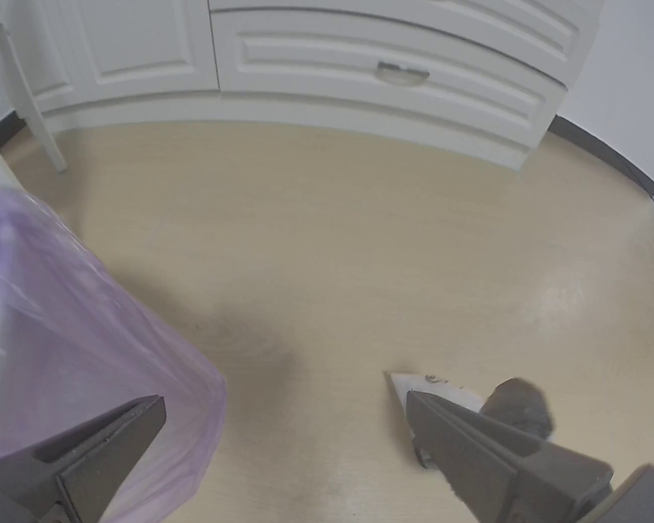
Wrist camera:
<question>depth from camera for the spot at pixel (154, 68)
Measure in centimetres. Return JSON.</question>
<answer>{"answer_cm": 44.7}</answer>
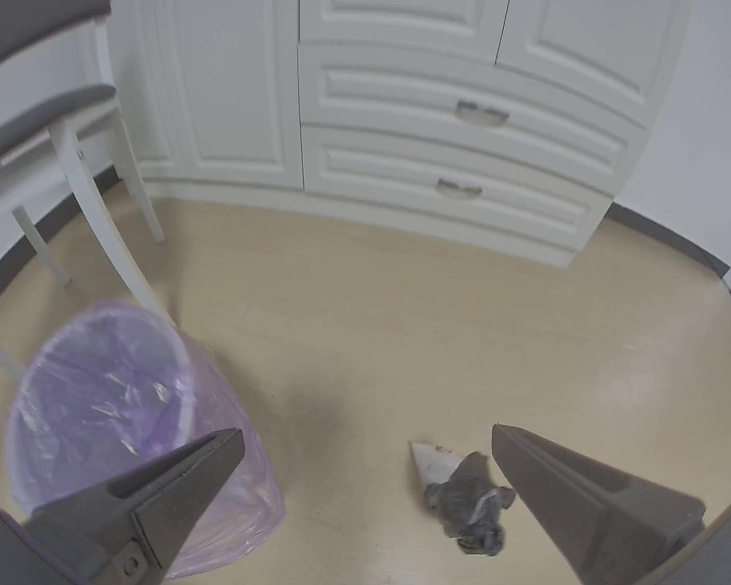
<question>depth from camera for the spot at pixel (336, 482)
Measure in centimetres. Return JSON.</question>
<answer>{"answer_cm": 33.8}</answer>
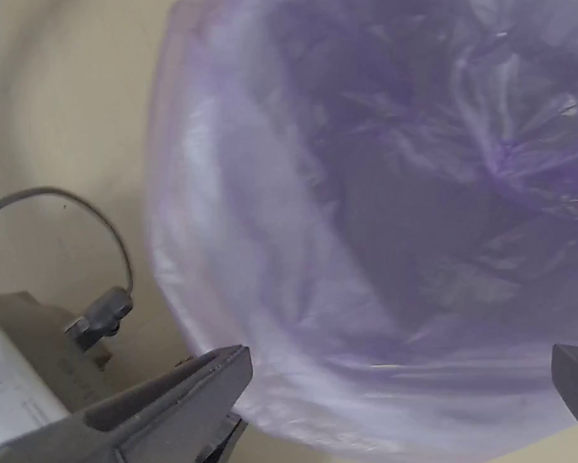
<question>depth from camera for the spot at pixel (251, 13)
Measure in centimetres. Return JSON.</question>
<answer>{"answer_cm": 10.0}</answer>
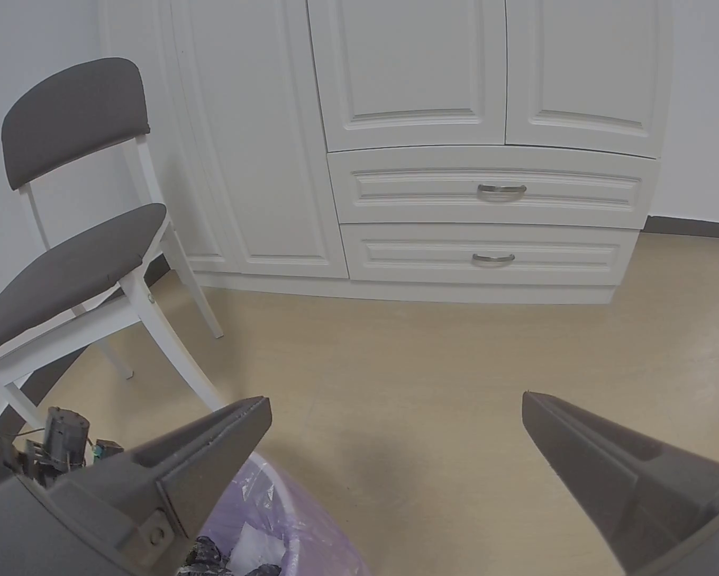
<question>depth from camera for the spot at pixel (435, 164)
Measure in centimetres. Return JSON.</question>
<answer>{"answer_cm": 54.1}</answer>
